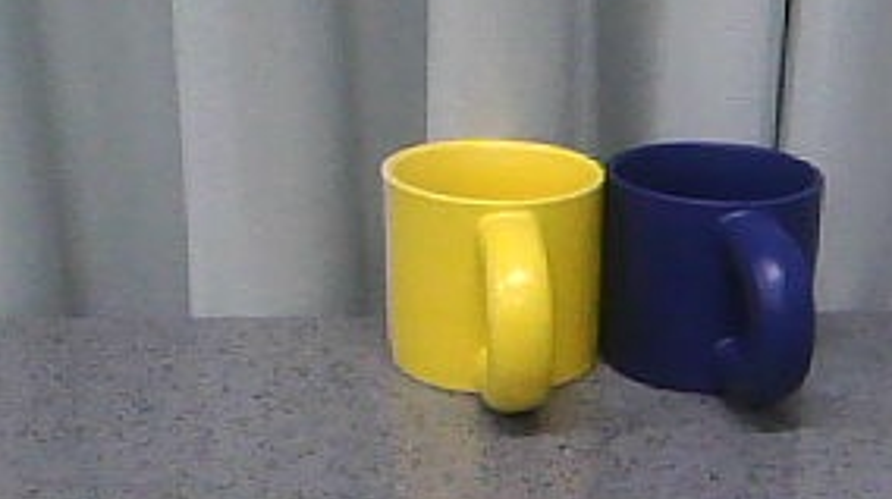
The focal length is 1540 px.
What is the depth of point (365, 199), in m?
0.691
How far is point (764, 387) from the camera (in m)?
0.595
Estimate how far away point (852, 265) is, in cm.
71.4
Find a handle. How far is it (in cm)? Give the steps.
Location: (513, 249)
Edge pixels: (514, 211), (517, 409)
Size in pixels = √((517 − 514)² + (409 − 211)²) = 198 px
Physical size ≈ 7.4 cm
Depth = focal length × physical size / size in pixels = 1540 × 7.4 / 198 = 57.6 cm
